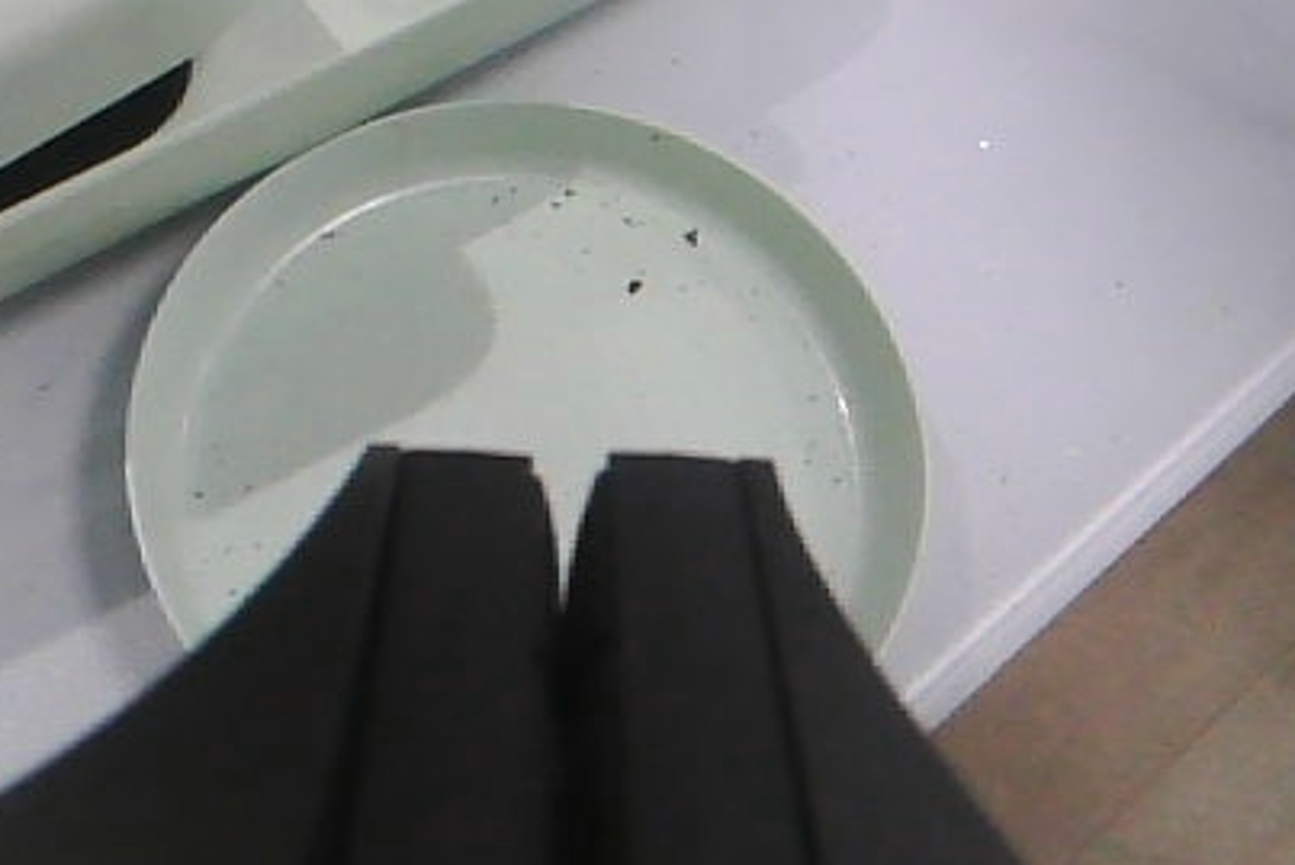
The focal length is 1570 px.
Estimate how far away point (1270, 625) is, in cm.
123.2
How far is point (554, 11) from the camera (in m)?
0.421
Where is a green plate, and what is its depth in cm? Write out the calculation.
Pixel: (563, 287)
Opposite edges: (139, 372), (904, 375)
Apparent span = √((904 - 139)² + (375 - 372)²) = 765 px
Actual span ≈ 18.4 cm
Distance from the camera = focal length · actual span / apparent span = 1570 · 18.4 / 765 = 37.8 cm
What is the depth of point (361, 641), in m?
0.089
